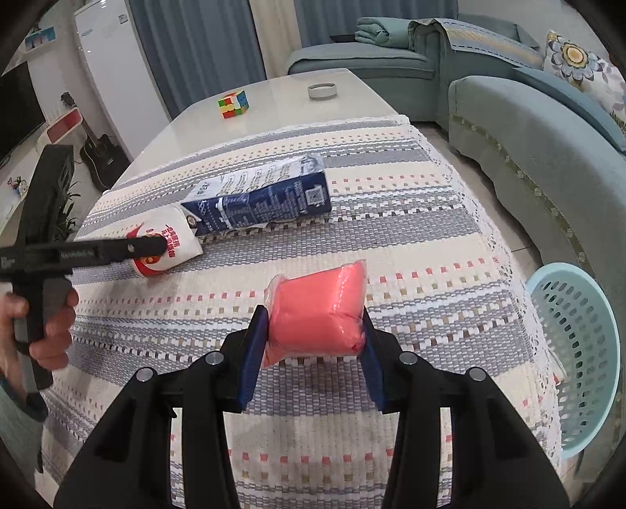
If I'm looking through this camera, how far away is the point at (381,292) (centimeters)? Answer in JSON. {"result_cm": 17.1}
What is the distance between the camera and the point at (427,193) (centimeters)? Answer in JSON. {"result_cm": 22.7}
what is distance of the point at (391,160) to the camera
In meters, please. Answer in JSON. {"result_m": 0.271}
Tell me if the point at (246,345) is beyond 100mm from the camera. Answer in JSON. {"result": false}
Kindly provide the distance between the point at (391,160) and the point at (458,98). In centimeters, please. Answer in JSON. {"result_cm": 87.4}
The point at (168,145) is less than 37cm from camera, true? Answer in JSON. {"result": false}
